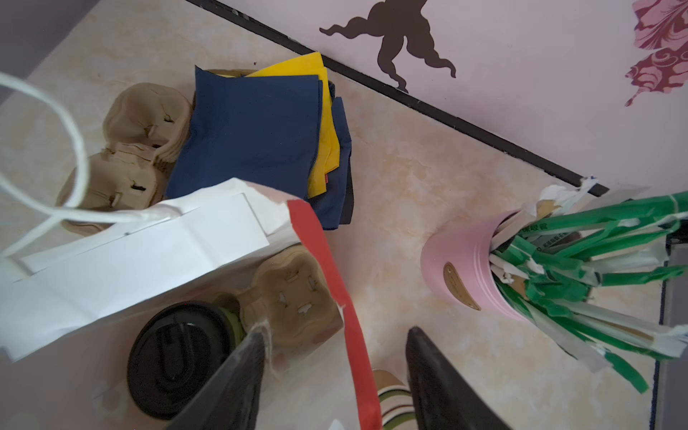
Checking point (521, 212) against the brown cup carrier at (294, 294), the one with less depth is point (521, 212).
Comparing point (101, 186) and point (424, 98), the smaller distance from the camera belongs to point (101, 186).
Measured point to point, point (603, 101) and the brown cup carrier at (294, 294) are 52 centimeters apart.
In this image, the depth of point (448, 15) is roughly 35 centimeters.
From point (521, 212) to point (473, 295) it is 10 centimeters.
